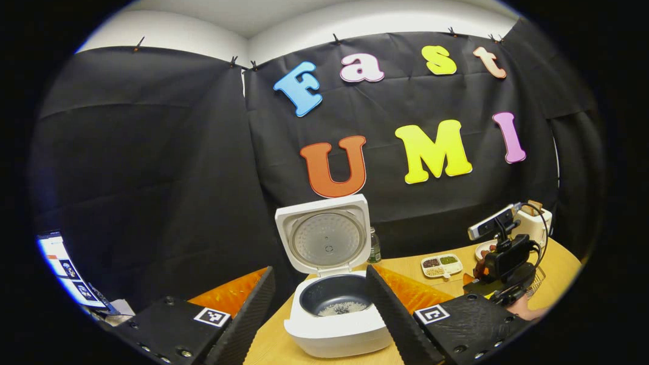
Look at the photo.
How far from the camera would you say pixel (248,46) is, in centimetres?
107.4 centimetres
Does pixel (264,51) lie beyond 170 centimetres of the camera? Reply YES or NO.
NO
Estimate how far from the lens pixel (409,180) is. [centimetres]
76.7 centimetres
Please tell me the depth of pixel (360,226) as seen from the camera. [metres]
0.463 metres
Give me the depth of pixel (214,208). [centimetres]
72.0 centimetres
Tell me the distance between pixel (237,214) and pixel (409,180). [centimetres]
77.8 centimetres
